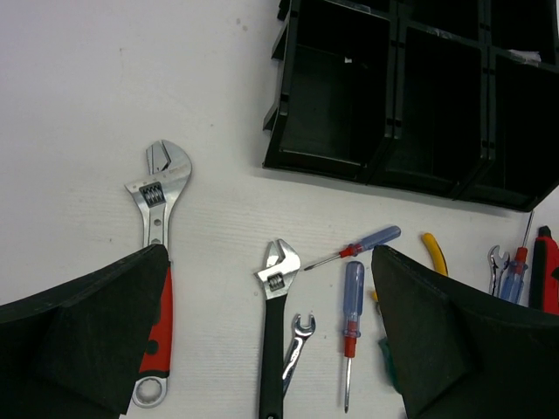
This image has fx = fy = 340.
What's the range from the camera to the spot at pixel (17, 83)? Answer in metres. 0.326 m.
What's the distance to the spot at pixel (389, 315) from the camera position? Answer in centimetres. 12.5 cm.
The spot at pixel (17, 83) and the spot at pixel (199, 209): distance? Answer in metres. 0.211 m.
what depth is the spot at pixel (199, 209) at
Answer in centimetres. 35.4 cm.
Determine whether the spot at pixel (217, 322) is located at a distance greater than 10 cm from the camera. Yes.
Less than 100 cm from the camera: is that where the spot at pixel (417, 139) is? Yes.
